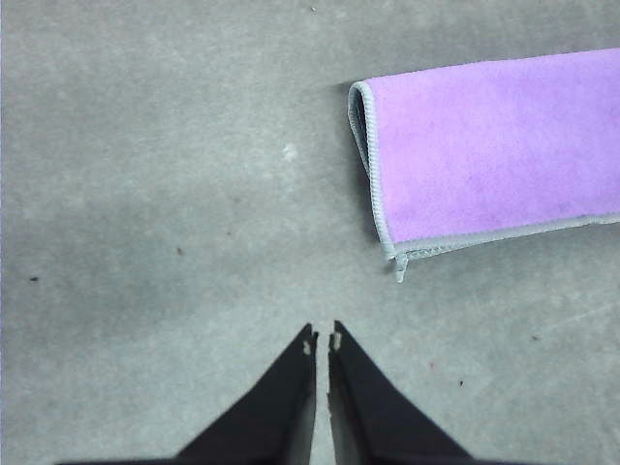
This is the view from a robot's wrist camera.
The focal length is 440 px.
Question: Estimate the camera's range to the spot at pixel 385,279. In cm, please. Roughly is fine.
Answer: 26

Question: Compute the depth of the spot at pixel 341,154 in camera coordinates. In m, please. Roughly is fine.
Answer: 0.27

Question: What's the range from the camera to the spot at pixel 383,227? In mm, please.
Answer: 253

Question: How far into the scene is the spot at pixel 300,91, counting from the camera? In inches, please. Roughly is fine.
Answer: 11

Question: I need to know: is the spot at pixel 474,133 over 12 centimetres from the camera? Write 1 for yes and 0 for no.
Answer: 1

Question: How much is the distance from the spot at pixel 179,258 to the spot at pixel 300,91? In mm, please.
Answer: 125

